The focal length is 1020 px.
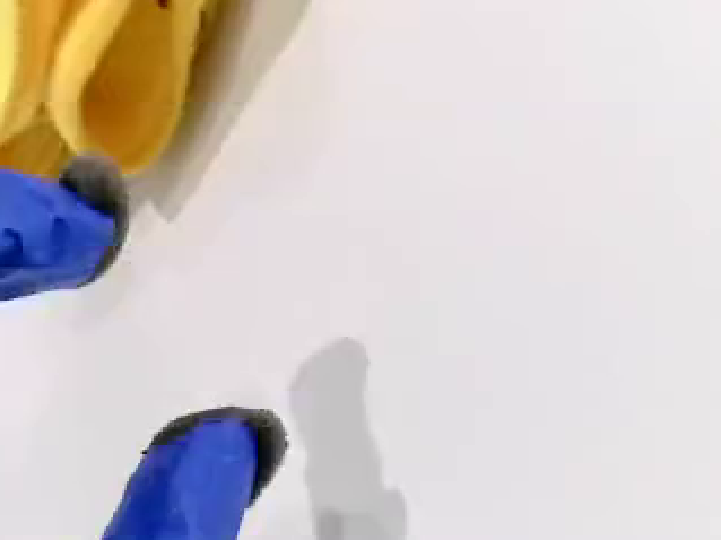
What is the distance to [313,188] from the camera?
0.623 feet

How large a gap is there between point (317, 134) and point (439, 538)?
8.1 centimetres

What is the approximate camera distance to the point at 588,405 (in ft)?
0.45

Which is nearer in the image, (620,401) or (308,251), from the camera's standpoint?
(620,401)

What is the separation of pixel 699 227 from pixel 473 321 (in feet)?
0.12

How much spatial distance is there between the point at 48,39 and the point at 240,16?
0.138ft

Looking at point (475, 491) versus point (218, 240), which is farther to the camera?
point (218, 240)

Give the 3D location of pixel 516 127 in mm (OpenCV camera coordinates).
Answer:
(24, -22, 157)

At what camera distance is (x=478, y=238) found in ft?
0.52

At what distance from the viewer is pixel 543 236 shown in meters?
0.15

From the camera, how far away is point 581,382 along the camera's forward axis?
13.8cm

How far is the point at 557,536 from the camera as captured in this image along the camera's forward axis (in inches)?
5.33

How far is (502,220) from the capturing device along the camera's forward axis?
155 mm

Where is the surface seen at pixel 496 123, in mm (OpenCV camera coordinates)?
(21, -23, 161)

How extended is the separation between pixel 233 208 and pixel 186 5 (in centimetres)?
4.0

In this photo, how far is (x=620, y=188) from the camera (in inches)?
5.53

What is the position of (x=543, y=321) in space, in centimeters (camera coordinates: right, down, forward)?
(2.6, 0.7, 14.5)

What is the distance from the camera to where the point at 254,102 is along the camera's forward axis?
8.22 inches

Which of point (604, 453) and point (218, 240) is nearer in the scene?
point (604, 453)

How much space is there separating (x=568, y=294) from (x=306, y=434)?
5.7 centimetres

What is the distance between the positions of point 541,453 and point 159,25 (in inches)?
4.47
